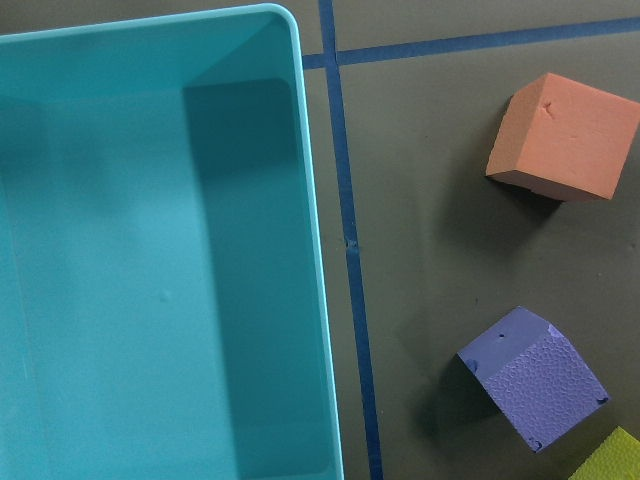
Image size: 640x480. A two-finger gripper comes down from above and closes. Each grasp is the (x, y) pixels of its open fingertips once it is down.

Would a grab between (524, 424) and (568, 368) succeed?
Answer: No

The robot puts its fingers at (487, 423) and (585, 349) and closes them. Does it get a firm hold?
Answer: Yes

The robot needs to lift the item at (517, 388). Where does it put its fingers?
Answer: [[478, 410], [574, 337]]

